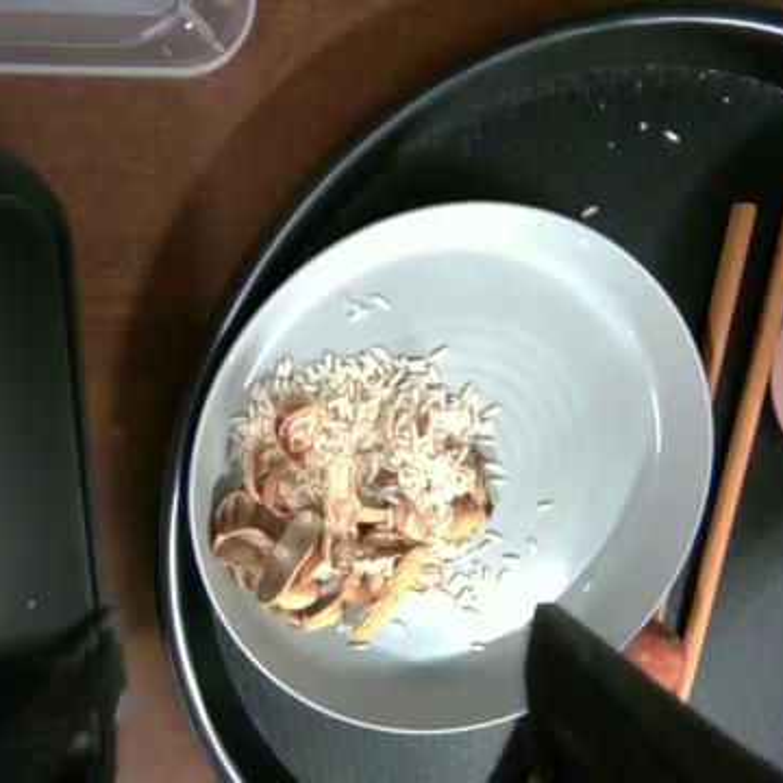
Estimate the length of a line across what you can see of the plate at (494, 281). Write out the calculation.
Physical span ≈ 18.5 cm
Opposite edges: (220, 618), (676, 311)
Span in the image = √((676 - 220)² + (618 - 311)²) = 550 px
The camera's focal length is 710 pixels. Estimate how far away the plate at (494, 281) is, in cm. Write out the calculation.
Depth = focal length · physical span / span in the image = 710 · 18.5 / 550 = 23.9 cm
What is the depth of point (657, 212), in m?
0.26
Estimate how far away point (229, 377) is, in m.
0.22
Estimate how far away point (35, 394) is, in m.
0.22
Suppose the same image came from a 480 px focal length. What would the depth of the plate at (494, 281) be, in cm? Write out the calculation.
Depth = focal length · physical span / span in the image = 480 · 18.5 / 550 = 16.1 cm
